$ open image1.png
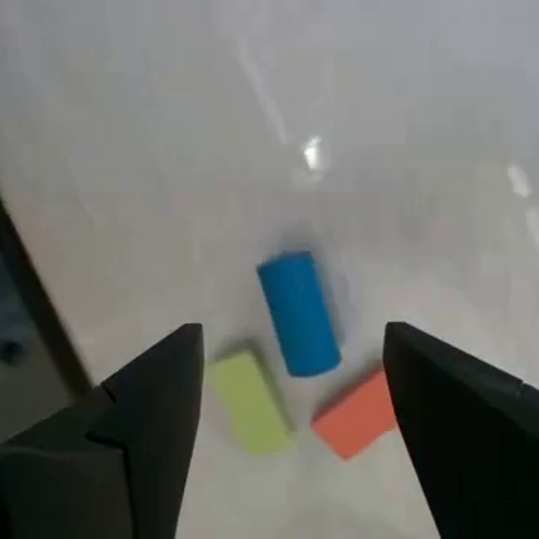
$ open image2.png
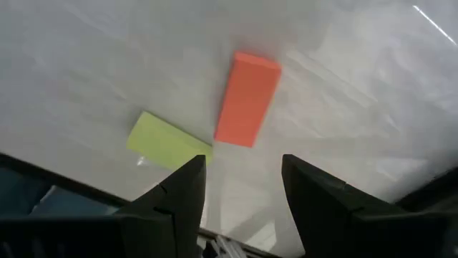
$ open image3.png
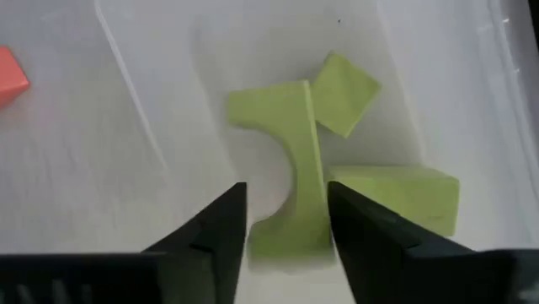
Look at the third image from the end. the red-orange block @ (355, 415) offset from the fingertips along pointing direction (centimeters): 13
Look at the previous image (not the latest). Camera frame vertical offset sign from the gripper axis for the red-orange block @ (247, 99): up
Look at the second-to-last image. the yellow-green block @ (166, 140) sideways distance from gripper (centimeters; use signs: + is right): -6
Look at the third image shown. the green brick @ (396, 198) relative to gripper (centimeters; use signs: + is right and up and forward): [5, -1, 2]
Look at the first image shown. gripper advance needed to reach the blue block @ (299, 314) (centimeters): 13
